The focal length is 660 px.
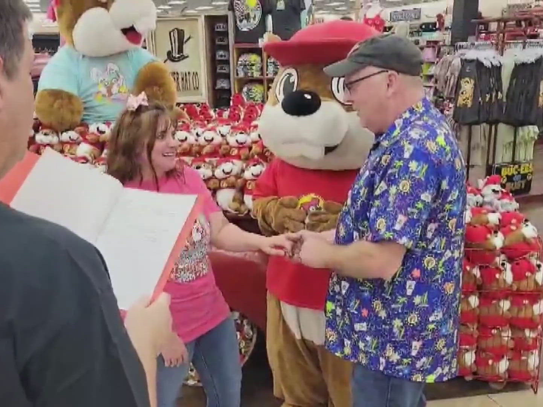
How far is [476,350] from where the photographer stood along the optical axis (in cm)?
300

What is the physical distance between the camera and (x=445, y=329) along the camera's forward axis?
1.76 meters

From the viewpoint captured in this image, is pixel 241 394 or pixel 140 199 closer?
pixel 140 199

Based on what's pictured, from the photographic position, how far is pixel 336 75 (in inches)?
68.9

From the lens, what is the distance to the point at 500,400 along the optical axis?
295 cm

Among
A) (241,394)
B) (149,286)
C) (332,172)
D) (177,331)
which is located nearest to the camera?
(149,286)

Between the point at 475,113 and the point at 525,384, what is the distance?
371cm

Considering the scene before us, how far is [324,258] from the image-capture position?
1.75m

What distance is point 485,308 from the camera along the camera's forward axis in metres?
2.91

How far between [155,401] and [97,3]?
2700mm

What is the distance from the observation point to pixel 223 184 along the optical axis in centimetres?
283

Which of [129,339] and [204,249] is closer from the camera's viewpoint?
[129,339]

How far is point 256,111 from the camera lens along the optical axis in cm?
313

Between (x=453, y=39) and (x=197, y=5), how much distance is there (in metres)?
15.8

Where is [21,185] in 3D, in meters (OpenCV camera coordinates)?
(-0.37, -0.03, 0.98)

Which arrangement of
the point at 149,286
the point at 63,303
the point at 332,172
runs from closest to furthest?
the point at 63,303 → the point at 149,286 → the point at 332,172

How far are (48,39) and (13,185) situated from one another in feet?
17.5

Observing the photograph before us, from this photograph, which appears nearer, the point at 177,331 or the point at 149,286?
the point at 149,286

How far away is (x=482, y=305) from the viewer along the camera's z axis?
115 inches

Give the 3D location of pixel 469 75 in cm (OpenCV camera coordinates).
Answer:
(186, -120, 618)

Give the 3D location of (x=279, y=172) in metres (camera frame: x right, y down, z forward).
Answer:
(0.03, -0.11, 2.39)

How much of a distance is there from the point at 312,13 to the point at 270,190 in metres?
4.97

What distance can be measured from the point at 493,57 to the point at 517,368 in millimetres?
4004
